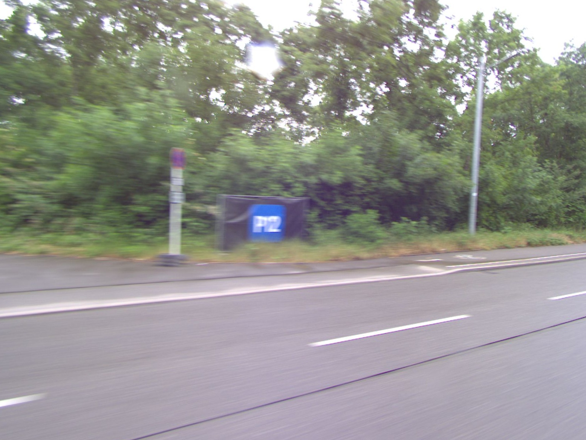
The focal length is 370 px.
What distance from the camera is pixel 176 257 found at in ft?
33.8

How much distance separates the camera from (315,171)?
14.3 m

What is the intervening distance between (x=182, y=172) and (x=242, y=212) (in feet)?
9.09

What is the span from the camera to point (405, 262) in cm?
1200

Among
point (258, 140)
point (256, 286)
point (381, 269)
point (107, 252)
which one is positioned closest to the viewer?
point (256, 286)

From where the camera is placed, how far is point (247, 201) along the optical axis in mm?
12386

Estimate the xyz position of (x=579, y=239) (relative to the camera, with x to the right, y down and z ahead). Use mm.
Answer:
(18603, 1251, 24154)

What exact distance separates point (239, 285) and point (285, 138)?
26.0ft

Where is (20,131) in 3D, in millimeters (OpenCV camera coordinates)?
(-10530, -3277, 14333)

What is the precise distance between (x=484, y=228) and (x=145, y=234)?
1764 cm

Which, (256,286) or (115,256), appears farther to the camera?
(115,256)

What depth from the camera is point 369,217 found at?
14302 mm

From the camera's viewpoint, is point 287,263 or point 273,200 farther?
point 273,200

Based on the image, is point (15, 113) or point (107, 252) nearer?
point (107, 252)

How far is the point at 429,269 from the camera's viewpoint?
1102 centimetres

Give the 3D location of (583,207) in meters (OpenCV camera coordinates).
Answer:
(23.64, -0.98, 30.18)

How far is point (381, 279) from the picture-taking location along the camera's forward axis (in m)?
9.31

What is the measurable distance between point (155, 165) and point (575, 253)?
1827cm

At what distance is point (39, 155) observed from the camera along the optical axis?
1373 centimetres

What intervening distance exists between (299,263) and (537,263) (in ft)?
28.4

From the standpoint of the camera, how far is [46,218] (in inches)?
525

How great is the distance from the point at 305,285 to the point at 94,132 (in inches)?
291

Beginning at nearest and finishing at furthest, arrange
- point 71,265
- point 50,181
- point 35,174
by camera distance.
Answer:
1. point 71,265
2. point 50,181
3. point 35,174
